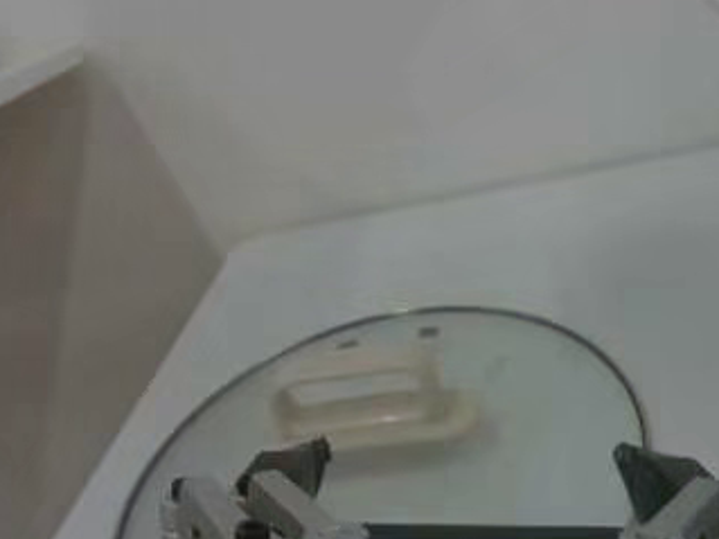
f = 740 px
does the camera sit more than 10 inches from the surface at (566, 334)
yes
In terms of distance to the camera, which is greater: the surface at (215, 149) or the surface at (458, 449)?
the surface at (215, 149)
What's the length of the vector from the surface at (566, 334) to the surface at (515, 310)?
approx. 1.8 inches
How far into the scene is the surface at (181, 37), counting from the camera?
approx. 25.4 inches
What's the z-distance of the surface at (1, 366) from the camera?
approx. 33.6 inches
The surface at (515, 310) nearer to the lens than the surface at (652, 168)?
yes
Distance of the surface at (215, 149) relative to the surface at (1, 366)?
approx. 14.6 inches
Quick check: how far is the surface at (458, 449) from the surface at (181, 37)?
approx. 17.3 inches
